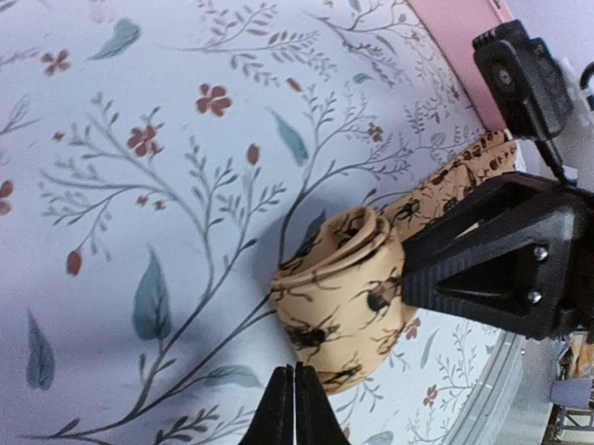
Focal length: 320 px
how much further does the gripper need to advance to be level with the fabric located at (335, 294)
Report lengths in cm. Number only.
2
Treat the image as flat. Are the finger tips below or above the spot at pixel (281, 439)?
above
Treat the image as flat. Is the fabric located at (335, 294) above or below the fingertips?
above
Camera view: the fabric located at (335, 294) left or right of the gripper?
right
